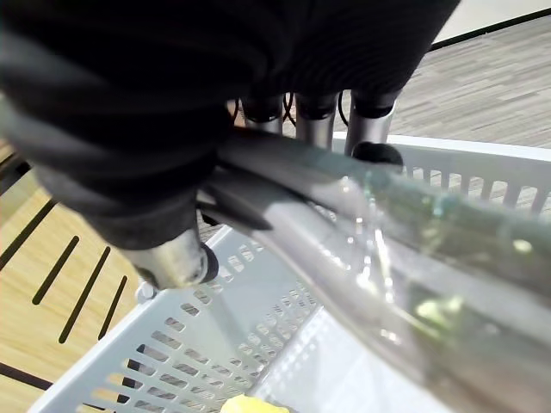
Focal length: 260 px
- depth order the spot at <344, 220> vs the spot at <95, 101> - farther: The spot at <344, 220>
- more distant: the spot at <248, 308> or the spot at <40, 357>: The spot at <40, 357>
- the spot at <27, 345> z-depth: 20.0 in
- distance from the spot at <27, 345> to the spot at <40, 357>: 1.5 in
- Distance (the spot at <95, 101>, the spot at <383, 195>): 2.7 in
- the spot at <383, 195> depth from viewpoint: 2.8 in
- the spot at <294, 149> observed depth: 3.1 in
